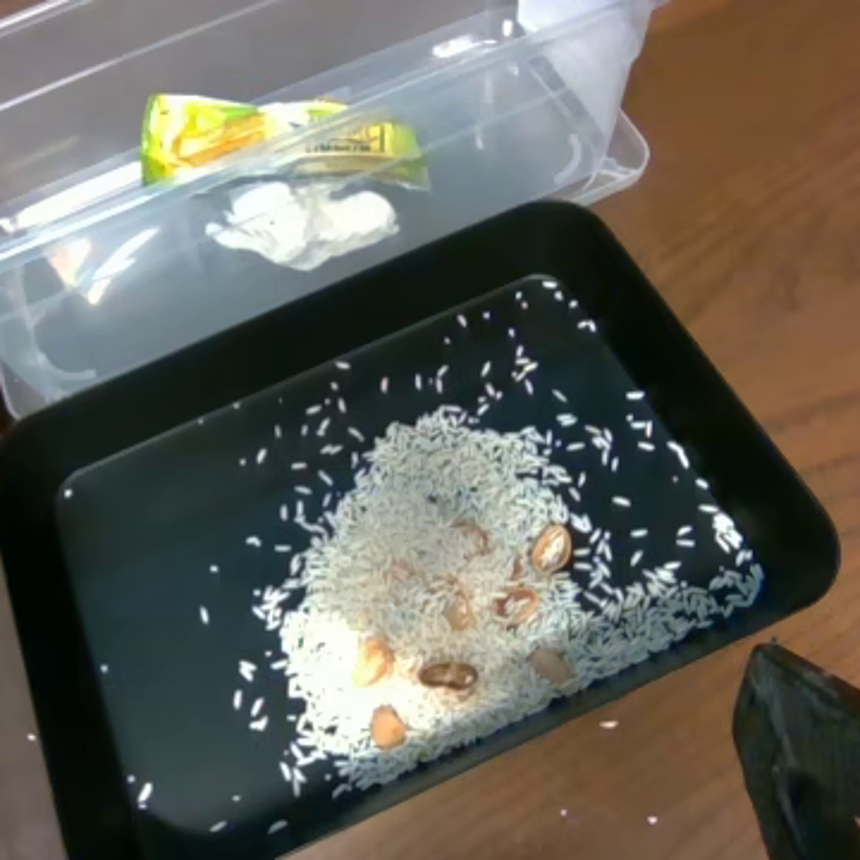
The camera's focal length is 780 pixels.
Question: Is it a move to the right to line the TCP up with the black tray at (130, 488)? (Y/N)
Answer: N.

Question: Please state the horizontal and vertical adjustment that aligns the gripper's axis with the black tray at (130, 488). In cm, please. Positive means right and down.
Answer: [-9.2, 8.9]

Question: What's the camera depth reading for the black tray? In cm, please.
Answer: 32.9

